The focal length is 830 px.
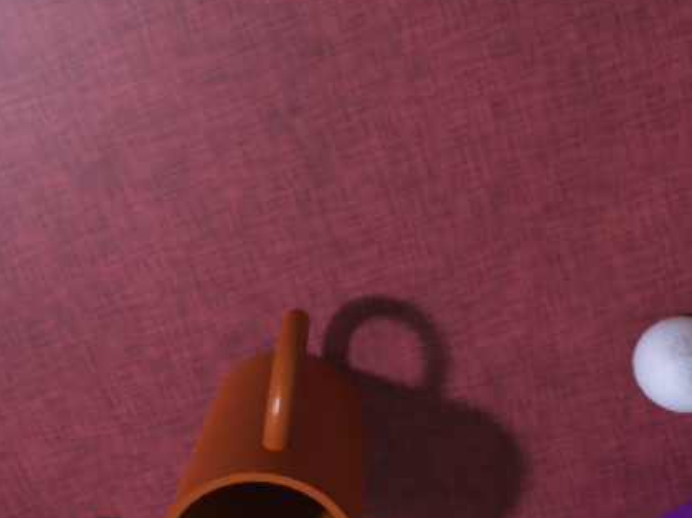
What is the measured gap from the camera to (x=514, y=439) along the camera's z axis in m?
0.38

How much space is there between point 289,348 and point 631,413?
0.581 feet

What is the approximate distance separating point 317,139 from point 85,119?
0.10 m

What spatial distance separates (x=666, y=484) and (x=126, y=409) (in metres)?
0.25

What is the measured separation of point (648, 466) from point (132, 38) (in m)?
0.29

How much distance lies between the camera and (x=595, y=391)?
0.37 meters

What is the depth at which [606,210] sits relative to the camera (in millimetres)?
350

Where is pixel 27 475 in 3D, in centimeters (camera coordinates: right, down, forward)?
(-15.0, 10.2, 38.8)

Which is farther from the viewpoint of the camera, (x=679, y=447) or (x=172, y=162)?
(x=679, y=447)

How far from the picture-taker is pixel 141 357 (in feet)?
1.22

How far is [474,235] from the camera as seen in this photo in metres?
0.35

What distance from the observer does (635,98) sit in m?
0.34

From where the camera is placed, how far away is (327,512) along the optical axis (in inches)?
13.74

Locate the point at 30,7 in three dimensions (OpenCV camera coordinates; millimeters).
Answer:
(-127, -101, 333)

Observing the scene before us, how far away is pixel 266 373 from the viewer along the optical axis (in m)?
0.34

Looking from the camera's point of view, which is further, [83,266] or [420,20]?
[83,266]
